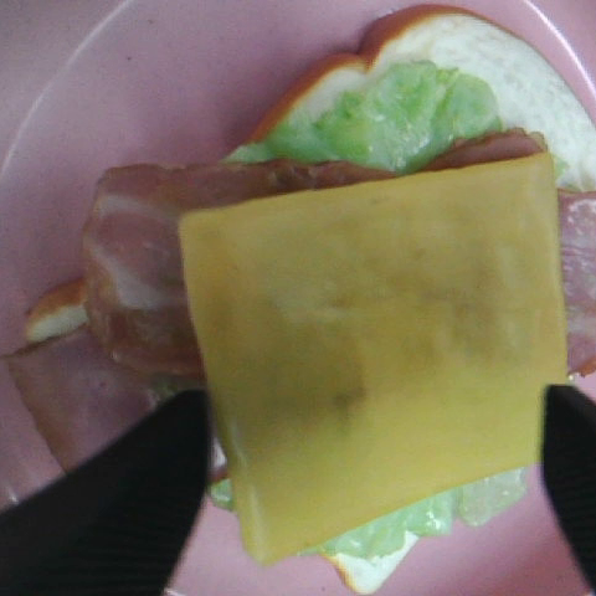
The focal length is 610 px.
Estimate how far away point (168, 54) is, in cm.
13.6
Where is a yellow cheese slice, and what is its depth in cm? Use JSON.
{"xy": [376, 360], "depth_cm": 12.8}
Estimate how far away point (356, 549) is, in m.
0.152
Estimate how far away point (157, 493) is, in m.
0.094
